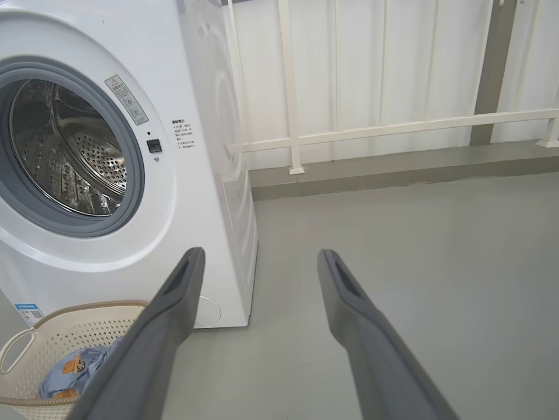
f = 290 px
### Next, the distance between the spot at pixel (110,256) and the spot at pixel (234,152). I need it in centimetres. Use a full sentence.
The straight-line distance between the spot at pixel (110,256) and the spot at pixel (234,152) is 37.0 cm.

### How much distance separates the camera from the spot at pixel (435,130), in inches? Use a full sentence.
In camera coordinates, the spot at pixel (435,130) has a depth of 54.5 in.

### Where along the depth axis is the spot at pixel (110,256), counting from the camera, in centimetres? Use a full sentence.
Along the camera's viewing axis, the spot at pixel (110,256) is 58.5 cm out.

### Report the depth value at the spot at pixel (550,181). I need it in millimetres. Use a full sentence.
The spot at pixel (550,181) has a depth from the camera of 1118 mm.

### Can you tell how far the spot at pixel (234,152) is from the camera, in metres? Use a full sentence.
From the lens, the spot at pixel (234,152) is about 0.705 m away.

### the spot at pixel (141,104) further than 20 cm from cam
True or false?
true

